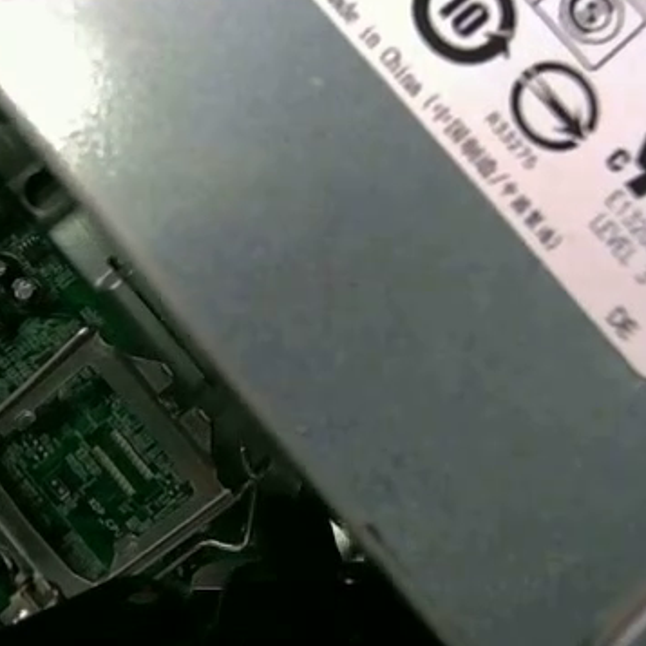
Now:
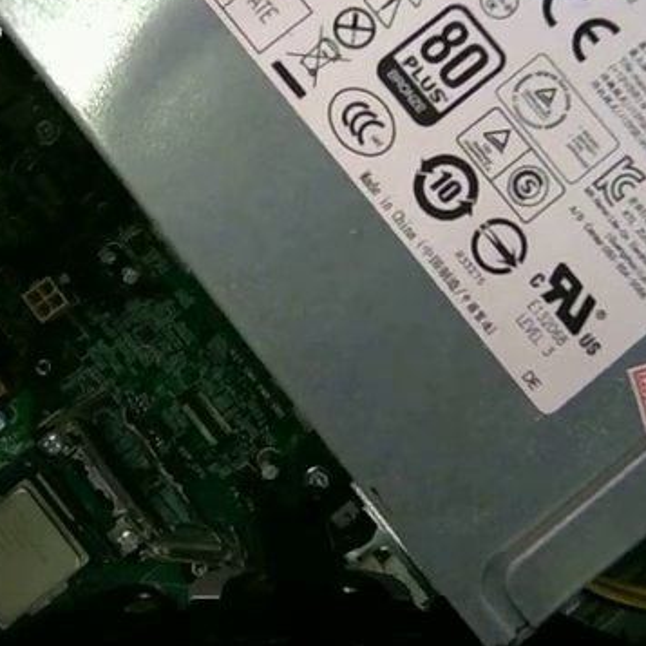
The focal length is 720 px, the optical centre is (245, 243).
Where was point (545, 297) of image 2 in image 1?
[632, 187]
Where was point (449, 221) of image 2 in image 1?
[473, 66]
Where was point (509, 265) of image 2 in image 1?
[572, 135]
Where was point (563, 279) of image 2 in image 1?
out of view
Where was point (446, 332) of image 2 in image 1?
[480, 246]
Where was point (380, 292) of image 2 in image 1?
[368, 181]
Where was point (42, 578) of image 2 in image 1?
out of view
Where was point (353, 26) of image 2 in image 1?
out of view
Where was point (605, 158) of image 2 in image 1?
out of view
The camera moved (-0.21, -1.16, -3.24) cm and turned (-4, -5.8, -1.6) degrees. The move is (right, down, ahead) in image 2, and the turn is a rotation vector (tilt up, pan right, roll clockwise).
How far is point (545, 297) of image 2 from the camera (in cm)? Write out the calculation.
Same point in image 1: (632, 187)
Lens distortion: small
Without the rotation = (632, 187) rotated by (4, 5.8, 1.6) degrees = (738, 144)
Parallax in x = 738 - 545 = 193 px
Pixels from centre = 738 - 245 = 493 px
Depth = (focal length * move right - pixels from centre * move ahead) / parallax = (720 * (-0.21) - 493 * (-3.24)) / 193 = (-151.2 - (-1597.32)) / 193 = 1446.12 / 193 = 7.5 cm
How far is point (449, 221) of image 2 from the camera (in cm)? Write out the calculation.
Same point in image 1: (473, 66)
Lens distortion: small
Without the rotation = (473, 66) rotated by (4, 5.8, 1.6) degrees = (568, 11)
Parallax in y = 11 - 221 = -210 px
Pixels from centre = 11 - 243 = -232 px
Depth = (focal length * move down - pixels from centre * move ahead) / parallax = (720 * (-1.16) - (-232) * (-3.24)) / (-210) = (-835.2 - 751.68) / (-210) = -1586.88 / (-210) = 7.6 cm
